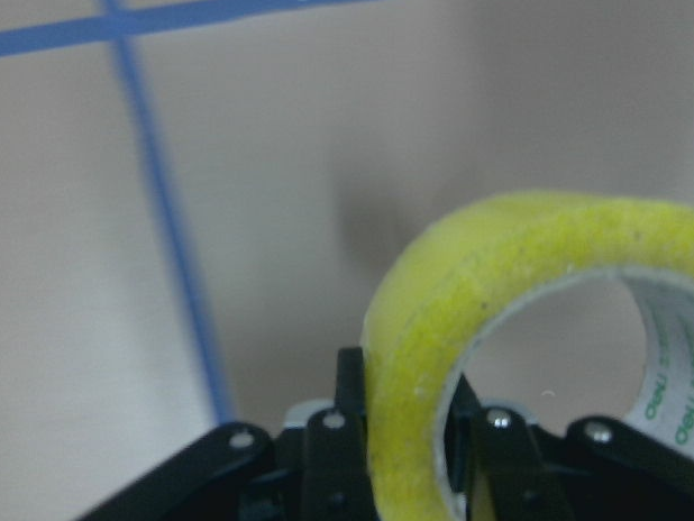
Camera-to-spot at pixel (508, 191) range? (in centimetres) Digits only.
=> 21.0
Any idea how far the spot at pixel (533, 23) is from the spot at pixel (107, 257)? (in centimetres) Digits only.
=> 19.2
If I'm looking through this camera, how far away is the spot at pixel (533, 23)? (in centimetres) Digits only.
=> 20.0
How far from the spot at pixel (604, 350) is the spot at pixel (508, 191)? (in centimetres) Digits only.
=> 8.1
